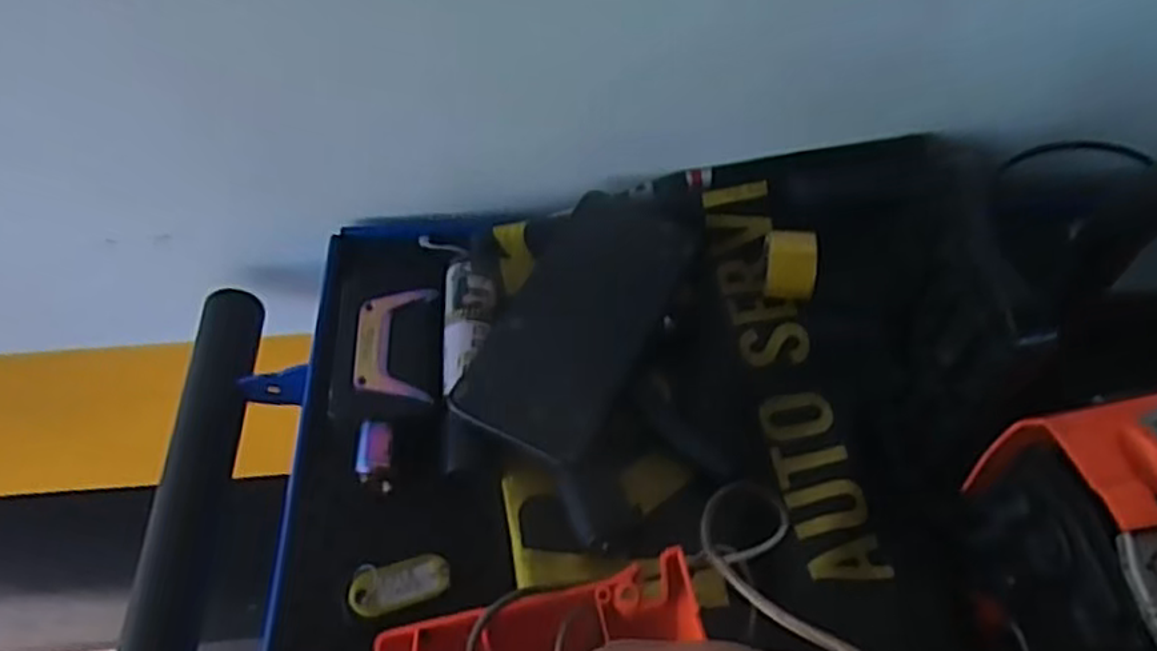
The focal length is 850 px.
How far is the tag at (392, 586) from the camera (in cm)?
41.1
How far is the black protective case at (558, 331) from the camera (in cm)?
46.1
